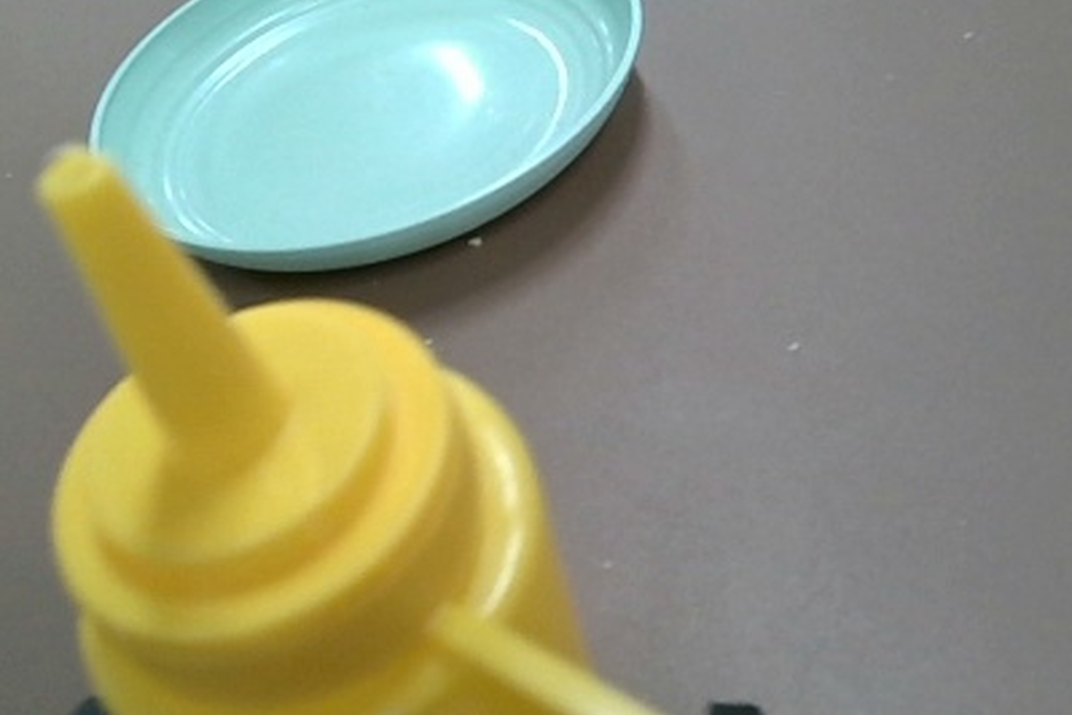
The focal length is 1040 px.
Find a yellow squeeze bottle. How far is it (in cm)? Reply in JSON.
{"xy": [288, 490], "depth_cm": 8.4}
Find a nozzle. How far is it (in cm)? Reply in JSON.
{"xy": [216, 401], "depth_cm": 8.2}
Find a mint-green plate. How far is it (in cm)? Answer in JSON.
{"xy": [377, 87], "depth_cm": 38.7}
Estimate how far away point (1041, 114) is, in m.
0.317
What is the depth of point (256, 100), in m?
0.396
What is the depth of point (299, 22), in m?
0.422
